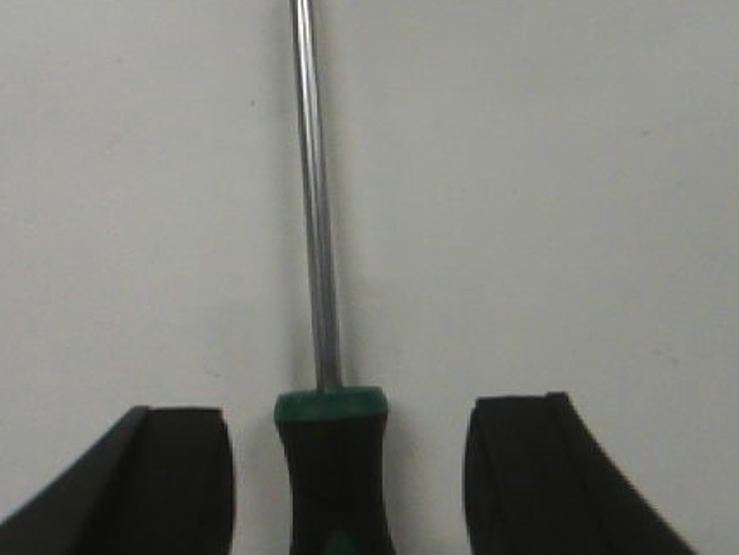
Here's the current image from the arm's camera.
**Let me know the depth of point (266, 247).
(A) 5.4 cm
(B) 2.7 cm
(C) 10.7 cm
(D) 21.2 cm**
D

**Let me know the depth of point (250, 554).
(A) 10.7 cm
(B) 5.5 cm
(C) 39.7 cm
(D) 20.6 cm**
D

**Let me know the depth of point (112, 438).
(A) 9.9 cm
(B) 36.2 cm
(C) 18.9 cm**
A

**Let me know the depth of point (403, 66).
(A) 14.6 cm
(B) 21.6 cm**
B

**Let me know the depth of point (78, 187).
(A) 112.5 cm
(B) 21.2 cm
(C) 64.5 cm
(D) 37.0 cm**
B

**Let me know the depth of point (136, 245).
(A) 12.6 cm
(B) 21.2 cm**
B

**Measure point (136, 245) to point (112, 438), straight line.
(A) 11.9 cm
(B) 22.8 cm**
A

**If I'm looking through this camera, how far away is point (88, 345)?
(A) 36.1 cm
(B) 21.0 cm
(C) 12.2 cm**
B

